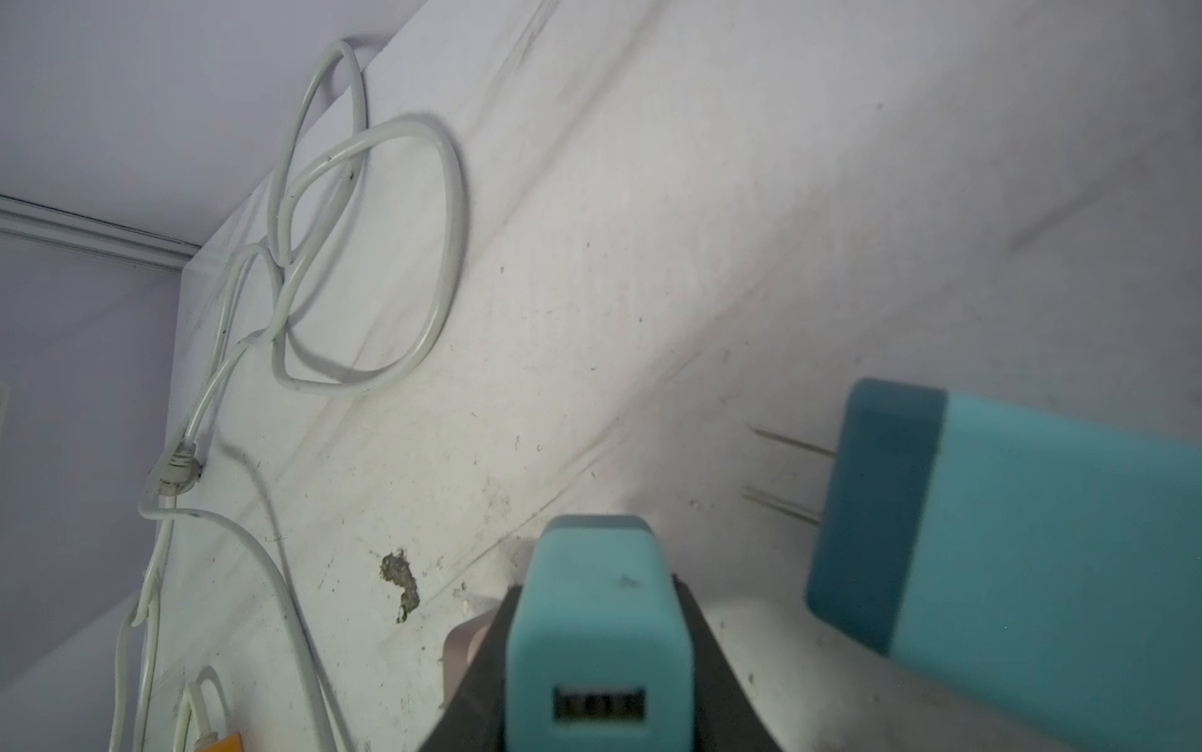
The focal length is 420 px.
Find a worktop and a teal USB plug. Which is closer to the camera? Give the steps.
Worktop: pixel (650, 261), depth ~ 12.8 cm
Teal USB plug: pixel (595, 650), depth ~ 5.7 cm
Depths: 5.7 < 12.8
Answer: teal USB plug
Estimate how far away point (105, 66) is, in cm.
30.6
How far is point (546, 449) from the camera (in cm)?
14.5
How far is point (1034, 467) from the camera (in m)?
0.060
